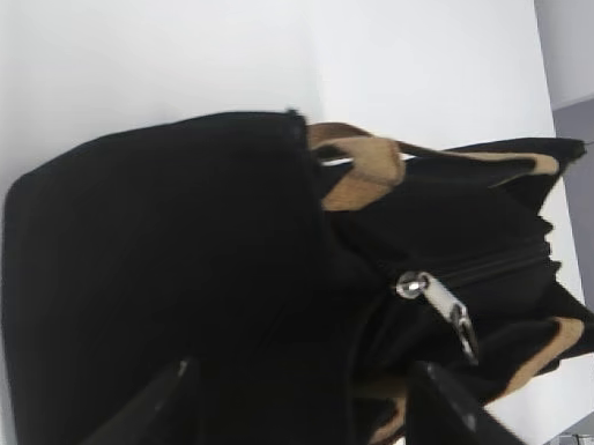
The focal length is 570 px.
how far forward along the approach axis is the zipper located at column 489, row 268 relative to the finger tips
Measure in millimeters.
117
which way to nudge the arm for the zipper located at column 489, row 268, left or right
right
